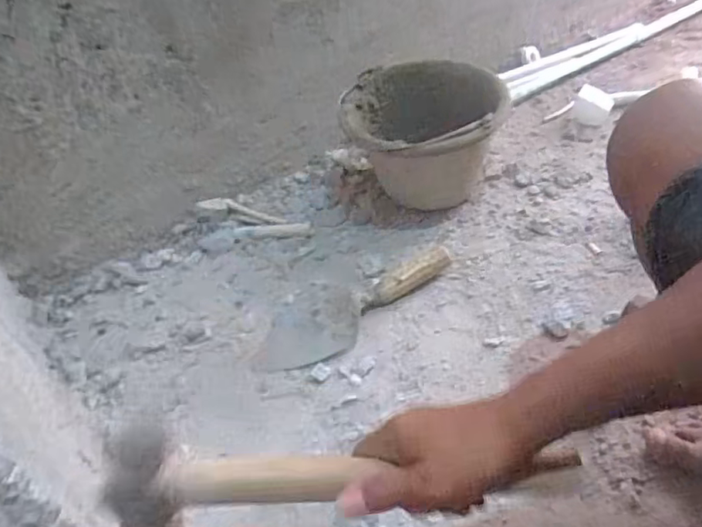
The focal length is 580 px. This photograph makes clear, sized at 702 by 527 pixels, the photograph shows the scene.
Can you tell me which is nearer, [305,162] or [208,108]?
[208,108]

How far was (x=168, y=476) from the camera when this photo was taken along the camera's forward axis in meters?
0.35

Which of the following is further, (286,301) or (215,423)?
(286,301)

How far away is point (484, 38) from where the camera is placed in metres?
1.17

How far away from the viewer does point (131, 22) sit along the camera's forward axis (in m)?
0.80

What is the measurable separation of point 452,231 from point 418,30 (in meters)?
0.42

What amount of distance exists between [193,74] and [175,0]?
9.9cm

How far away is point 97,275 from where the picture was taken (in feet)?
3.05

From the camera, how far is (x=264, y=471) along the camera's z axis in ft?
1.22

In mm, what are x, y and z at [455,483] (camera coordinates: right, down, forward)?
(65, 134, 349)

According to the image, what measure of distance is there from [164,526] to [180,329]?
0.48 metres

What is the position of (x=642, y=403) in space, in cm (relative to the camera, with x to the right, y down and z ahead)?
(18.5, 8.9, 34.6)

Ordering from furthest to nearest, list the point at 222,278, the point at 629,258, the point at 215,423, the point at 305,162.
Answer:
the point at 305,162, the point at 222,278, the point at 629,258, the point at 215,423

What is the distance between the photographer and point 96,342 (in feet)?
2.75

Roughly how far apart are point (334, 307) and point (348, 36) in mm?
491

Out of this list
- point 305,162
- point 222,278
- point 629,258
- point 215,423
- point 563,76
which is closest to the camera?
point 215,423

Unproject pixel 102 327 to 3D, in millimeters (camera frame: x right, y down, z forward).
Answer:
(-333, 89, 859)

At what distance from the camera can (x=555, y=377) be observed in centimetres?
35.7

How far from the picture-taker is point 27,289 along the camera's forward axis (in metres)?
0.89

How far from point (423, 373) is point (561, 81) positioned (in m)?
0.78

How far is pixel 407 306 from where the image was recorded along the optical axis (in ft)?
2.60

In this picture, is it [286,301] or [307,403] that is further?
[286,301]

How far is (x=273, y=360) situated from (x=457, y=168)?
0.45 meters
